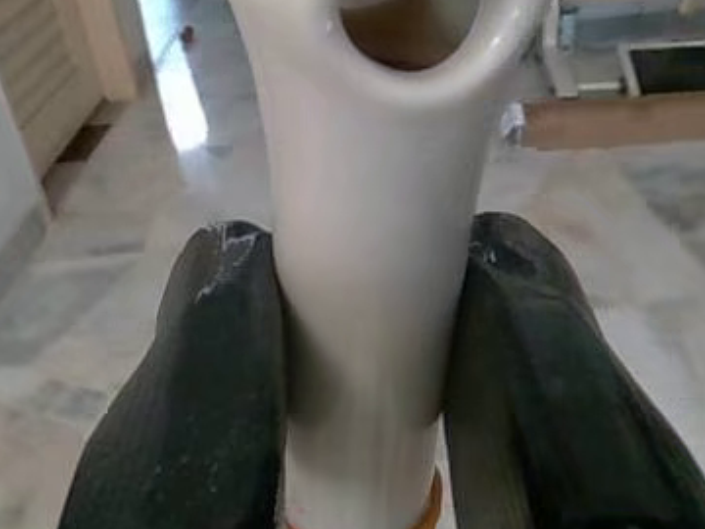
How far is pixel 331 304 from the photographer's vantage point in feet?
0.260

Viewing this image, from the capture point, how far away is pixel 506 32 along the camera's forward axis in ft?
0.219

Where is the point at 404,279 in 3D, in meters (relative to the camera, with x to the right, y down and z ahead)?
(0.005, 0.001, 0.077)

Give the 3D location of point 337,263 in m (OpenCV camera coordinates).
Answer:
(-0.001, 0.000, 0.076)

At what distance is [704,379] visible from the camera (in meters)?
1.062

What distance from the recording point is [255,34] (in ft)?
0.212

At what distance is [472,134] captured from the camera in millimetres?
71

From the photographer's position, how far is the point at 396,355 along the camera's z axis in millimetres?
84

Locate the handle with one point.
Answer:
[378,48]

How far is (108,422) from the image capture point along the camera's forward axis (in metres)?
0.069

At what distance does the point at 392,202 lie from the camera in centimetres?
7.1
